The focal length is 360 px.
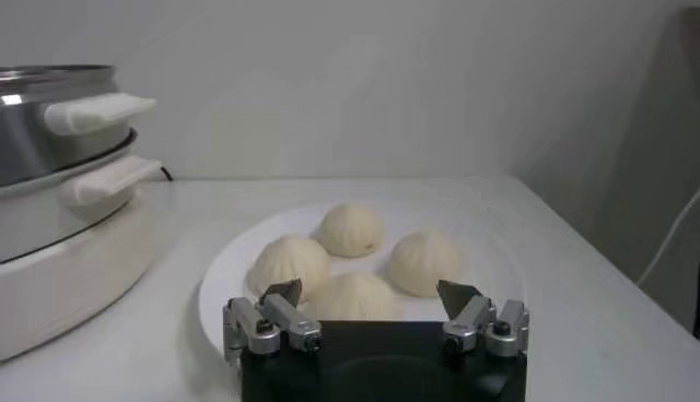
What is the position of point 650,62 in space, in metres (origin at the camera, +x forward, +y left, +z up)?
(0.591, -0.493, 0.233)

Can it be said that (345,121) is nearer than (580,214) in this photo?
Yes

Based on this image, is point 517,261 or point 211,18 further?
point 211,18

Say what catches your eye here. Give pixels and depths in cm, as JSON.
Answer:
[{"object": "white plate", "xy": [234, 279], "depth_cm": 37.9}, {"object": "steel steamer", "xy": [49, 120], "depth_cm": 27.7}]

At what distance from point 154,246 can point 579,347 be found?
0.473 metres

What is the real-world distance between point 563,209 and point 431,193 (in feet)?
0.987

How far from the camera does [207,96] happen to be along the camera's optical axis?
2.019 ft

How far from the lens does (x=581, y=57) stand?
58.7cm

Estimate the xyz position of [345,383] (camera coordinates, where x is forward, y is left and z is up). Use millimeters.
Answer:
(125, 3, -64)

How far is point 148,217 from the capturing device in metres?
0.423

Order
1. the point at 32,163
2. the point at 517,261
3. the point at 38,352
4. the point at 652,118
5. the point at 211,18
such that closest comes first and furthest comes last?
the point at 32,163 → the point at 38,352 → the point at 517,261 → the point at 211,18 → the point at 652,118

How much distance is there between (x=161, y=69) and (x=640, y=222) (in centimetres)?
95.5

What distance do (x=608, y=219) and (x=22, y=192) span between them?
0.897 meters

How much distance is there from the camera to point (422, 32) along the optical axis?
57.0cm

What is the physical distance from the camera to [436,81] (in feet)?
1.981

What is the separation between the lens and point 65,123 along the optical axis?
28.1 centimetres

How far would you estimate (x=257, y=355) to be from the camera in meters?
0.142

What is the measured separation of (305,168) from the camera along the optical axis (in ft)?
2.210
